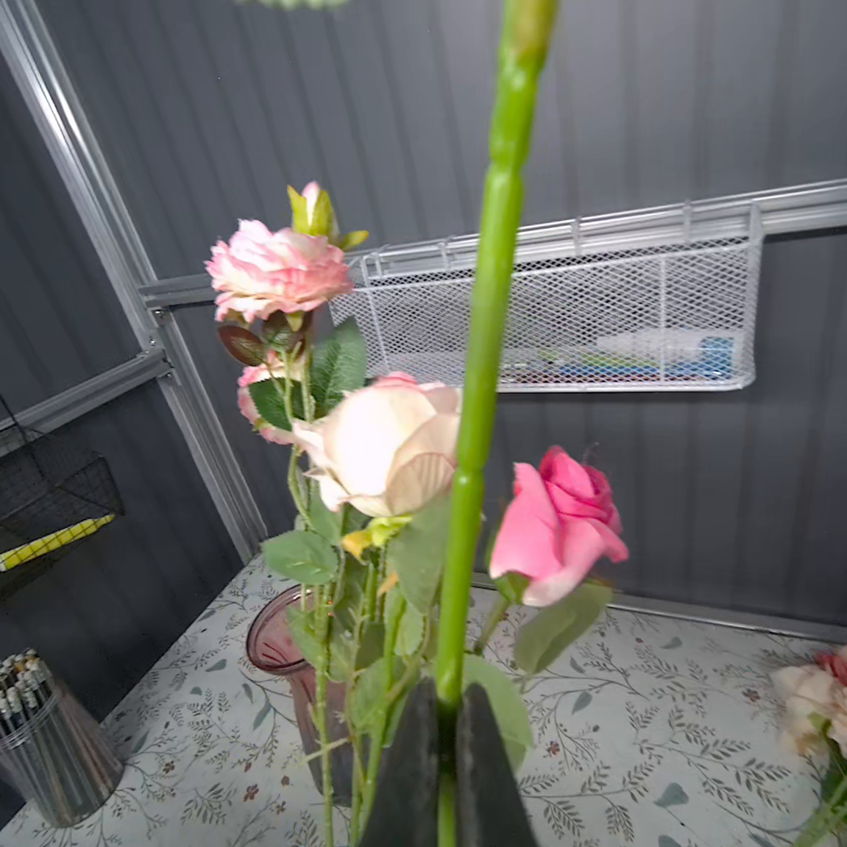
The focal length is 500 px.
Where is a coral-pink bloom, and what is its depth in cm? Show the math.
Location: (561, 525)
Edge pixels: (492, 552), (611, 498)
Apparent size = √((611 - 492)² + (552 - 498)²) = 131 px
Real size ≈ 5.0 cm
Distance = focal length × real size / apparent size = 500 × 5.0 / 131 = 19.1 cm
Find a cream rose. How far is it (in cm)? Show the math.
Location: (380, 449)
Edge pixels: (362, 388), (419, 508)
Apparent size = √((419 - 362)² + (508 - 388)²) = 133 px
Real size ≈ 4.9 cm
Distance = focal length × real size / apparent size = 500 × 4.9 / 133 = 18.4 cm
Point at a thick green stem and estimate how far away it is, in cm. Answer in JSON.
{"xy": [468, 486], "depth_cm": 7.6}
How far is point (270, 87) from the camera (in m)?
0.57
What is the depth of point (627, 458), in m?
0.60
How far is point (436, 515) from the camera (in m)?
0.20
